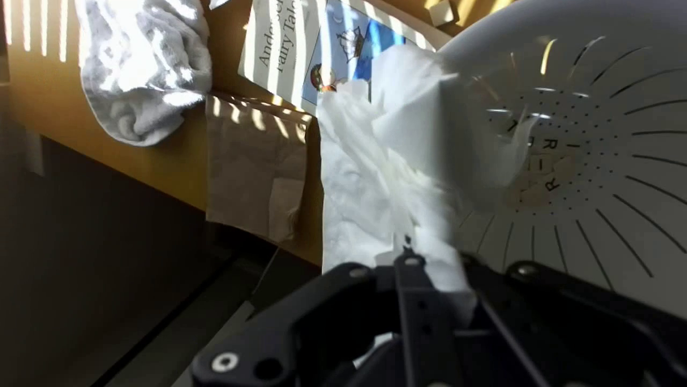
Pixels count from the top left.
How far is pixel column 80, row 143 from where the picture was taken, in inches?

21.5

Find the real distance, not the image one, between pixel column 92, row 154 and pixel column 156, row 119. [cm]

15.8

